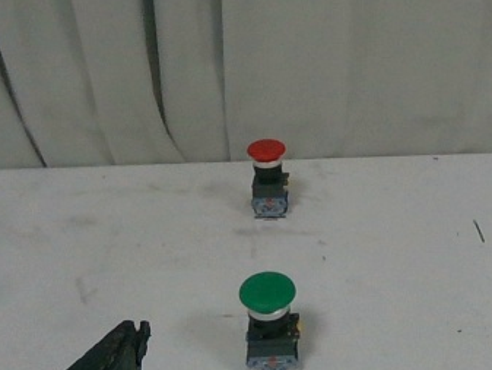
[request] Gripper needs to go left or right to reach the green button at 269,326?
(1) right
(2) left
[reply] (2) left
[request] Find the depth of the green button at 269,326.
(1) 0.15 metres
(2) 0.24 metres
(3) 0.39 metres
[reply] (3) 0.39 metres
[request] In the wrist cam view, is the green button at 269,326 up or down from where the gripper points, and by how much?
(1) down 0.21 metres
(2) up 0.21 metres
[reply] (1) down 0.21 metres
